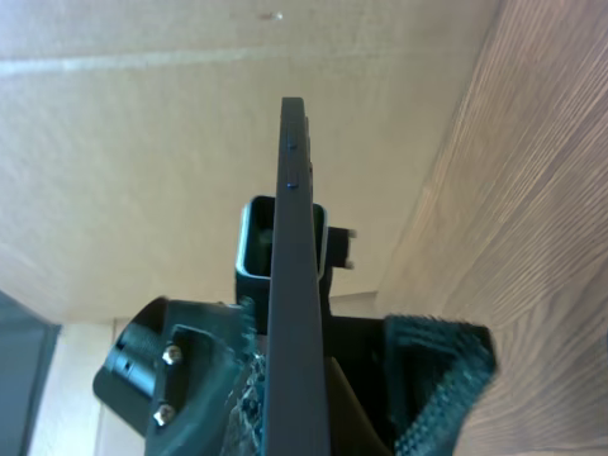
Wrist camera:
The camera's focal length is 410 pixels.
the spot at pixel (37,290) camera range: 84.1 centimetres
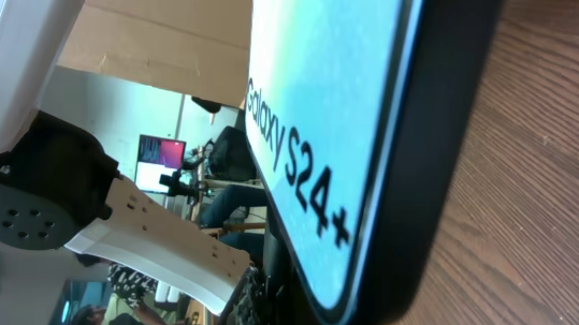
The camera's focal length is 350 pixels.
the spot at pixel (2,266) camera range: 342.5 centimetres
